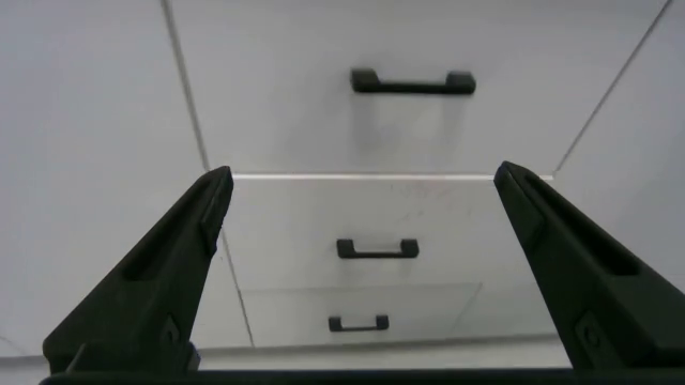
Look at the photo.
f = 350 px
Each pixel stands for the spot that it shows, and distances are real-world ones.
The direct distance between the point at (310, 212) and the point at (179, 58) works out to 7.9 inches.
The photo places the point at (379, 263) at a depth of 18.9 inches.
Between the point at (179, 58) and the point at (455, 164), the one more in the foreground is the point at (179, 58).
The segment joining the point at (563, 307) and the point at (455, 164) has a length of 11.5 inches.
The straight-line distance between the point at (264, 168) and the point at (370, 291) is 11.0 inches.
